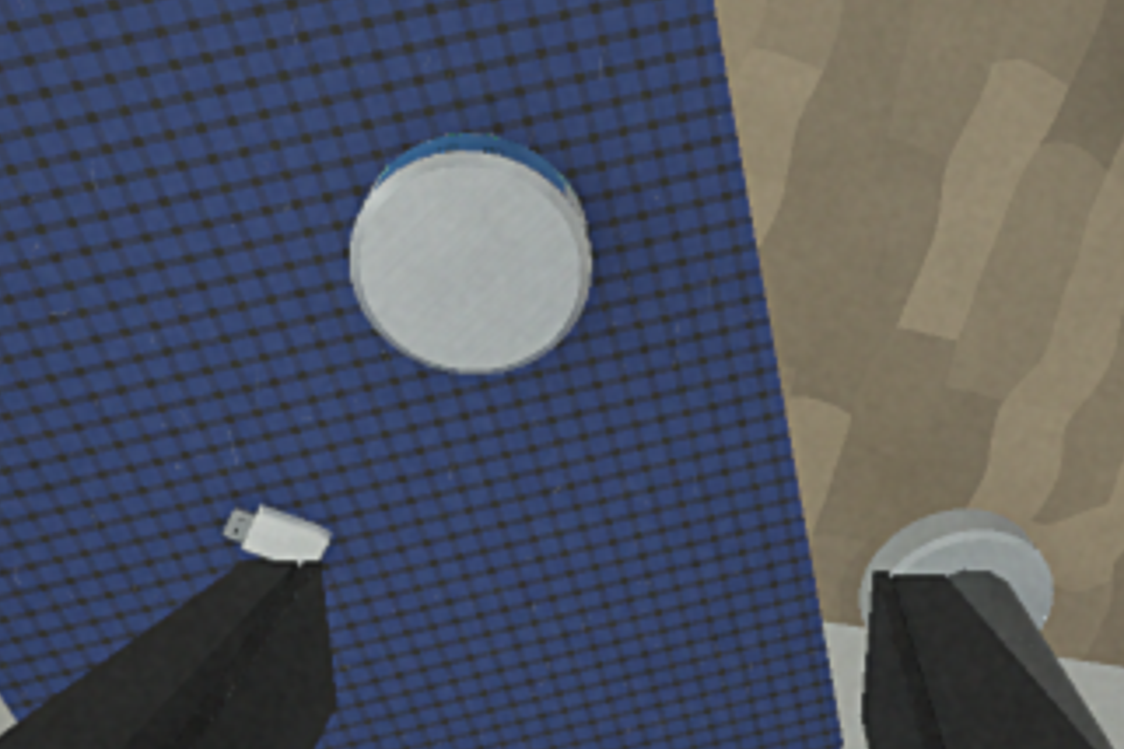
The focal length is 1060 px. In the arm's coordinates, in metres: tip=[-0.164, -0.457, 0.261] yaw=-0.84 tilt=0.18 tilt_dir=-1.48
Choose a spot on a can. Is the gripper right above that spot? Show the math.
Can: at (470, 253)
Spot straight below the gripper: (556, 77)
Gap right in the picture ≈ -0.032 m
Gap up in the picture ≈ -0.054 m
Picture right, in the arm's axes = (cos(yaw), sin(yaw)) = (cos(-0.84), sin(-0.84)) = (0.667, -0.745)
Picture up, in the arm's axes = (-sin(yaw), cos(yaw)) = (0.745, 0.667)
Move = gap right * picture right + gap up * picture up = -0.032 * (0.667, -0.745) + (-0.054) * (0.745, 0.667) = (-0.062, -0.012) m
Target = tip + move = (-0.164, -0.457) + (-0.062, -0.012) = (-0.226, -0.469) m
Distance to move = sqrt((-0.062)^2 + (-0.012)^2) = 0.063 m
Lined up (within 0.02 m)? 0.063 >= 0.02, so no
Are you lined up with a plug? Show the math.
Plug: at (278, 533)
Spot straight below the gripper: (556, 77)
Gap right in the picture ≈ -0.123 m
Gap up in the picture ≈ -0.185 m
Picture right, in the arm's axes = (cos(yaw), sin(yaw)) = (cos(-0.84), sin(-0.84)) = (0.667, -0.745)
Picture up, in the arm's axes = (-sin(yaw), cos(yaw)) = (0.745, 0.667)
Move = gap right * picture right + gap up * picture up = -0.123 * (0.667, -0.745) + (-0.185) * (0.745, 0.667) = (-0.220, -0.032) m
Target = tip + move = (-0.164, -0.457) + (-0.220, -0.032) = (-0.384, -0.489) m
Distance to move = sqrt((-0.220)^2 + (-0.032)^2) = 0.222 m
Lined up (within 0.02 m)? 0.222 >= 0.02, so no
